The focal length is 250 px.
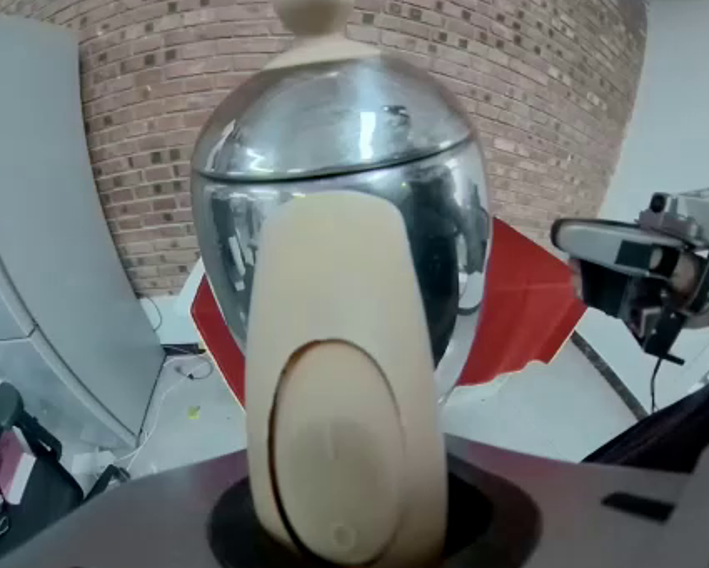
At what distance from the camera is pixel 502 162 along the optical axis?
1.002 metres

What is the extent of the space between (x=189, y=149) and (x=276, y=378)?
1033 mm

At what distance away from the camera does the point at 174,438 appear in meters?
0.828

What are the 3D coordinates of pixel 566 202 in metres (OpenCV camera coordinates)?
(1.231, -0.494, 1.178)

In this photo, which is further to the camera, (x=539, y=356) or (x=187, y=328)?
(x=187, y=328)

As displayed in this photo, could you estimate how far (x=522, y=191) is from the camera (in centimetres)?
109.7

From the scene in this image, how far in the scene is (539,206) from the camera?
1.160m

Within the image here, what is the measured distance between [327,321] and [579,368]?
191.2 cm

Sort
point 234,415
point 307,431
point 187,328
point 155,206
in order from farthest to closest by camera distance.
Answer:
point 187,328, point 234,415, point 155,206, point 307,431

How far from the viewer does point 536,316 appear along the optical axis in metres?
0.689

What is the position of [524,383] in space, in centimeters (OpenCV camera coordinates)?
(93.1, 53.6, 115.0)

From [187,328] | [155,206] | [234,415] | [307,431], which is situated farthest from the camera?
[187,328]

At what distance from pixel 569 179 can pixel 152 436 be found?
2442 millimetres

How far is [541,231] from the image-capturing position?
1.253 meters

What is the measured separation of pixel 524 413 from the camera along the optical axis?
1009 millimetres

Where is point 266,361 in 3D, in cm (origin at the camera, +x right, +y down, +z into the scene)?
(-2.6, 2.3, 7.0)

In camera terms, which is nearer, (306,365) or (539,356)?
(306,365)

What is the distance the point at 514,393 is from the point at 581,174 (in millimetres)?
1297

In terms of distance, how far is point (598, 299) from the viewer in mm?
180

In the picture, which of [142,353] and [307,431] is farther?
[142,353]

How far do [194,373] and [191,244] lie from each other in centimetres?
62.9

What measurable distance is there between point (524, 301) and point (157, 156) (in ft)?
4.310

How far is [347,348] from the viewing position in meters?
0.068
